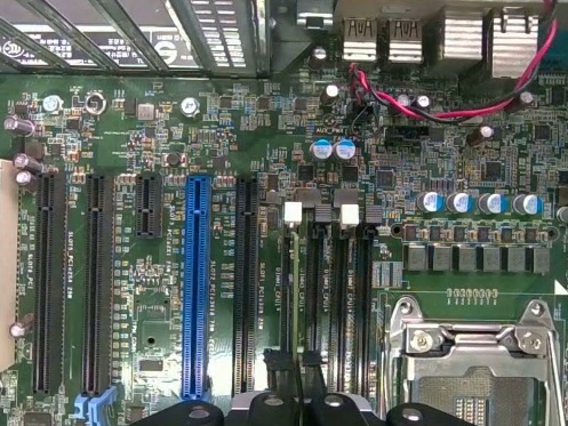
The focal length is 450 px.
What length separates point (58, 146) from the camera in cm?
18.7

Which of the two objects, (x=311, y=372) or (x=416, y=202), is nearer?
(x=311, y=372)

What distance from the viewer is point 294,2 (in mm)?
159

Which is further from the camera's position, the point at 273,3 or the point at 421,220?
the point at 421,220

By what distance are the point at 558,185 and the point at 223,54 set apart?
0.493 feet

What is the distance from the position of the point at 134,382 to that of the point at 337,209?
0.112 metres

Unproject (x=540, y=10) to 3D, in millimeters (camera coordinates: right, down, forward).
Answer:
(92, -73, 161)

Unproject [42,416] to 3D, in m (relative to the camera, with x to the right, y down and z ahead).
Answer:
(-0.102, 0.086, 0.188)

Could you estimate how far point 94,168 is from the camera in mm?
188

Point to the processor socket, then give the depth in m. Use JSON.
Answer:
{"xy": [473, 375], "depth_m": 0.191}

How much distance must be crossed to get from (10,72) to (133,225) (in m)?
0.083

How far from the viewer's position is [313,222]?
0.176 meters

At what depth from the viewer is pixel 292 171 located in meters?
0.190

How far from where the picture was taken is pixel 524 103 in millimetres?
181

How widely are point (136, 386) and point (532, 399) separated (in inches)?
6.54

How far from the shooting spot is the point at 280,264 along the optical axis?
19.0 centimetres

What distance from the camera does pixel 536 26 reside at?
16.2cm

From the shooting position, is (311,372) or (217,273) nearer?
(311,372)
